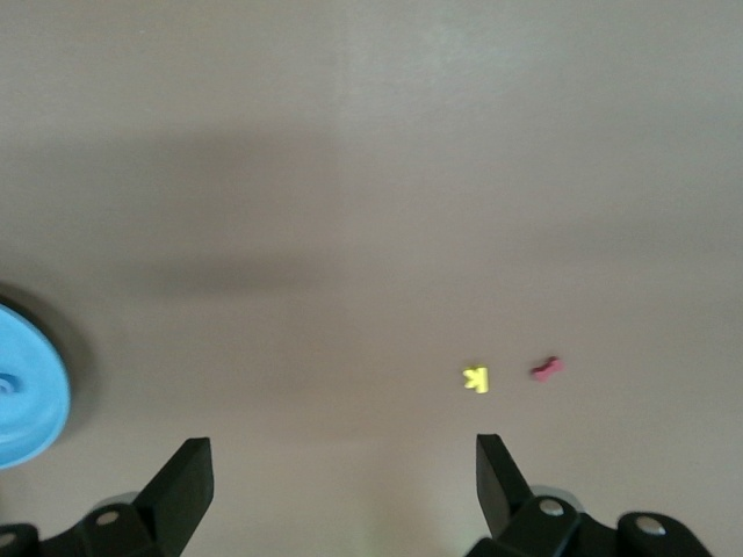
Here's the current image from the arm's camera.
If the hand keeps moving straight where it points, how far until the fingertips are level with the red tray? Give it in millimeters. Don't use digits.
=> red tray not found
Determine how far the end effector tips are from the blue plate. Give it in millimeters. Don't use digits.
=> four hundred thirty-six millimetres
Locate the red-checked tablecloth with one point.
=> no red-checked tablecloth visible
